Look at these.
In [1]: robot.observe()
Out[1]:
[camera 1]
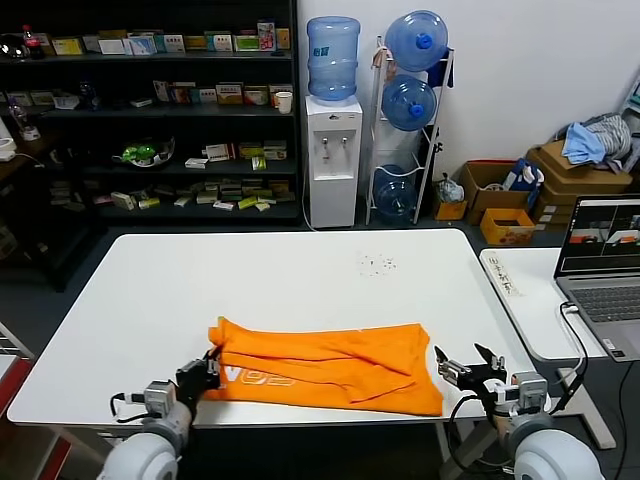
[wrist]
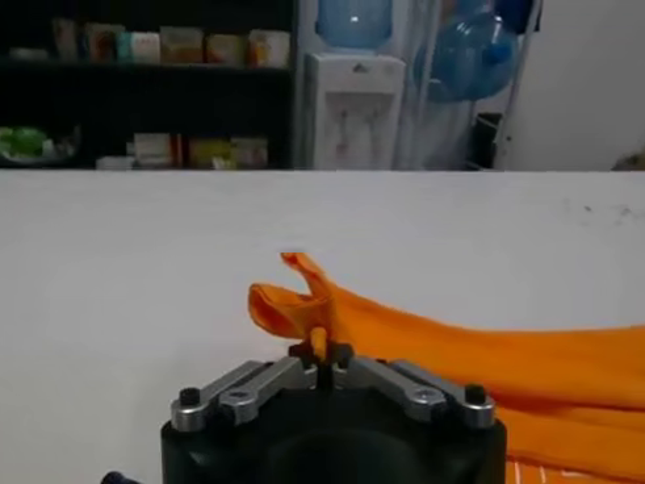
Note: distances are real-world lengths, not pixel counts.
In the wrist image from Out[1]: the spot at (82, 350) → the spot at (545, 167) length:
2.24 meters.
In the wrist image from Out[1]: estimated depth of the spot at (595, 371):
0.30 meters.
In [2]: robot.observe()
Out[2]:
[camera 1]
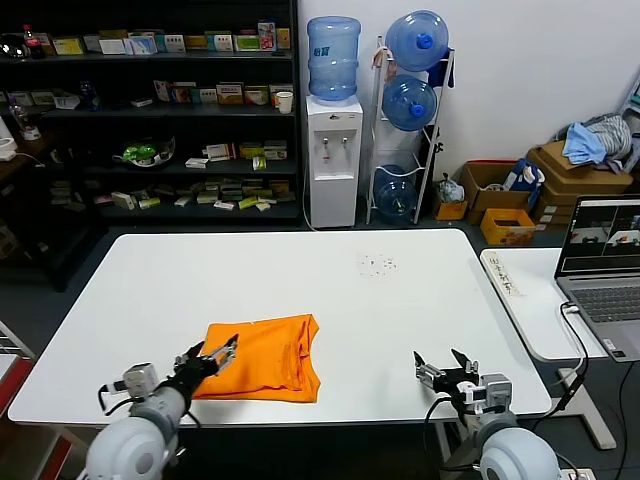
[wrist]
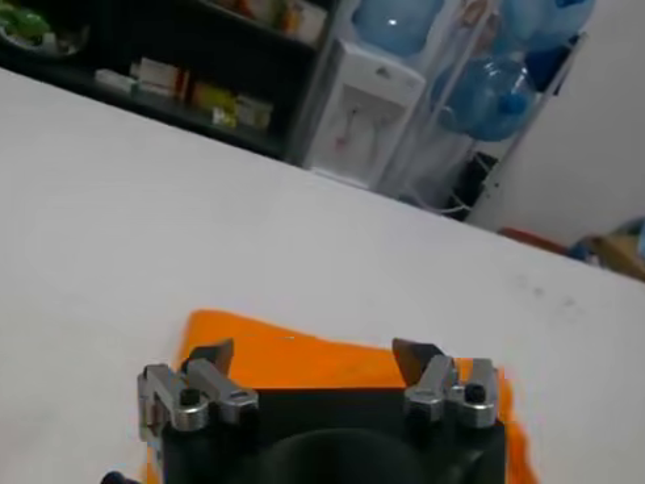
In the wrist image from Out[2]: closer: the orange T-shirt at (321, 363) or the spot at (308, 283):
The orange T-shirt at (321, 363).
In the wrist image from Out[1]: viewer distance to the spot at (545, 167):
2.11 meters.
